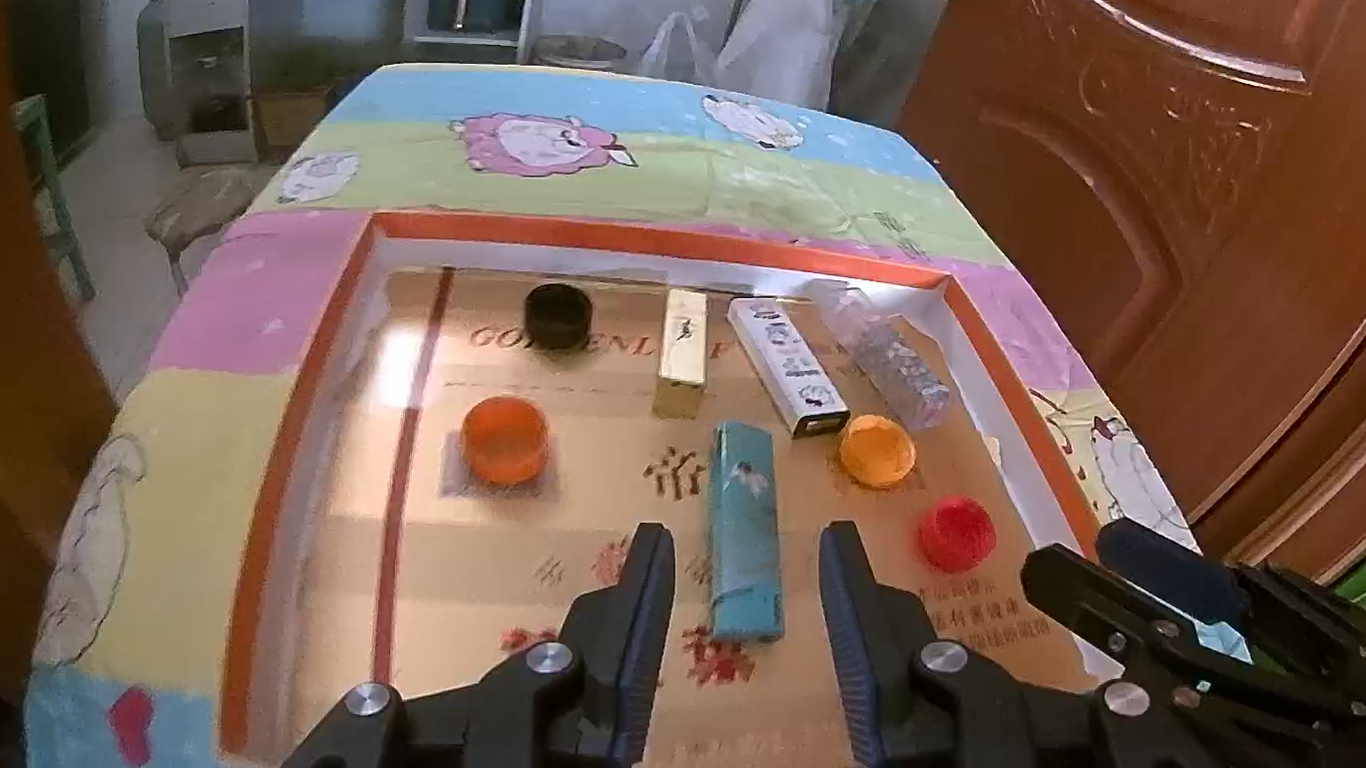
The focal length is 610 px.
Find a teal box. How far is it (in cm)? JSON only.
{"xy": [746, 534], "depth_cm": 19.4}
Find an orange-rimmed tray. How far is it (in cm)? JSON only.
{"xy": [303, 383], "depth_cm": 16.5}
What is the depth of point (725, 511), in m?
0.198
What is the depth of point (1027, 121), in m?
0.731
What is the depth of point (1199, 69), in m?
0.461
